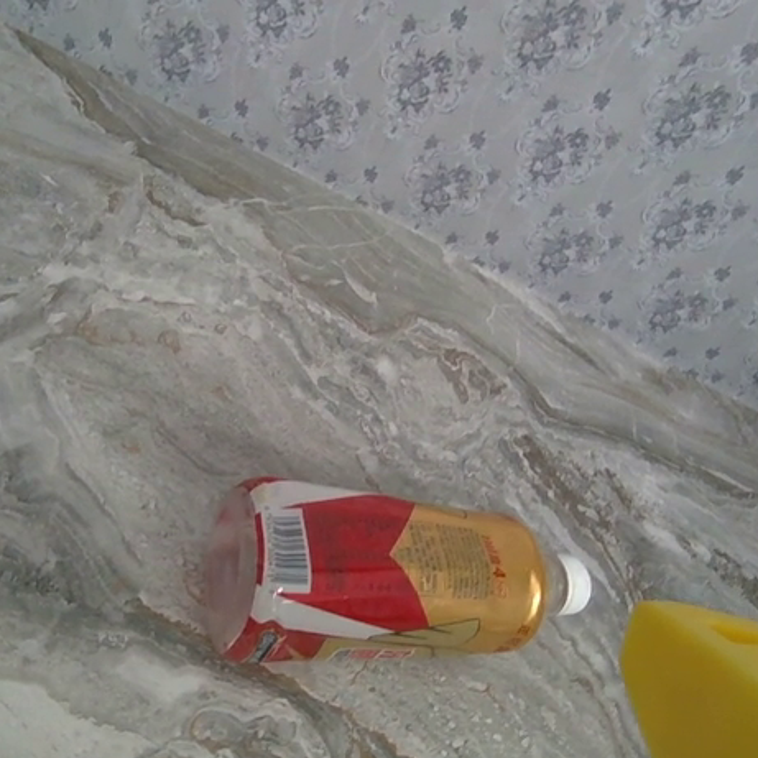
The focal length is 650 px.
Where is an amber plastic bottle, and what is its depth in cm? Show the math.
Pixel: (382, 573)
Edge pixels: (398, 499), (398, 651)
Span in pixels = 651 - 499 = 152 px
Physical span ~ 6.1 cm
Depth = focal length * physical span / span in pixels = 650 * 6.1 / 152 = 26.1 cm
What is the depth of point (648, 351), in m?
0.565
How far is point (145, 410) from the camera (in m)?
0.329
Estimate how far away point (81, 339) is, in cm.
34.0
